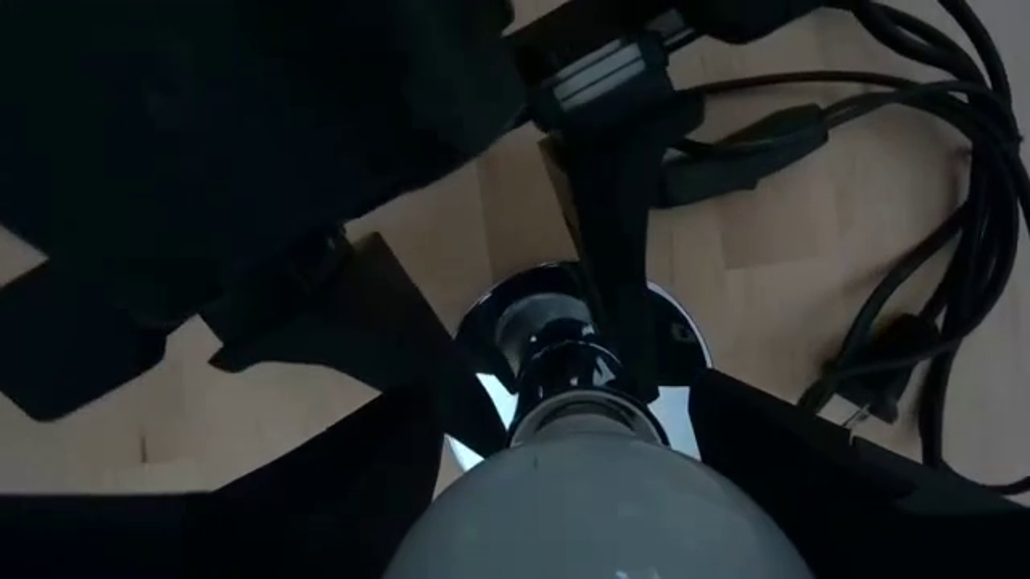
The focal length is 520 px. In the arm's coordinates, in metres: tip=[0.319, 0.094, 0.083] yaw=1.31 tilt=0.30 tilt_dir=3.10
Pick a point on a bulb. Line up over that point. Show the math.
Bulb: at (596, 515)
Spot straight below the gripper: (567, 380)
Gap right in the image ~ 0.001 m
Gap up in the image ~ -0.001 m
Image right, in the arm's axes = (cos(yaw), sin(yaw)) = (cos(1.31), sin(1.31)) = (0.258, 0.966)
Image up, in the arm's axes = (-sin(yaw), cos(yaw)) = (-0.966, 0.258)
Move = gap right * image right + gap up * image up = 0.001 * (0.258, 0.966) + (-0.001) * (-0.966, 0.258) = (0.001, 0.001) m
Target = tip + move = (0.319, 0.094) + (0.001, 0.001) = (0.320, 0.095) m
Distance to move = sqrt(0.001**2 + 0.001**2) = 0.001 m
Lined up before the move (within 0.02 m)? 0.001 < 0.02, so yes
